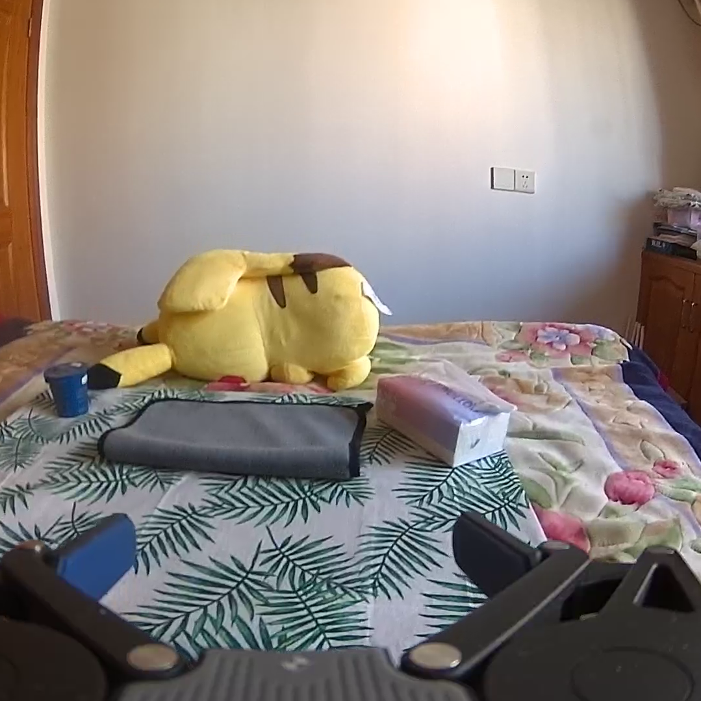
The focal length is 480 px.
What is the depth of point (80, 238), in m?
1.764
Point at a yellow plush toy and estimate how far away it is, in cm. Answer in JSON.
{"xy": [292, 318], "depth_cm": 75.0}
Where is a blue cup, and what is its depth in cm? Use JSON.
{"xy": [68, 380], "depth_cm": 59.5}
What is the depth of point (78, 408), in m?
0.615
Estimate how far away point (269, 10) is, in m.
1.315
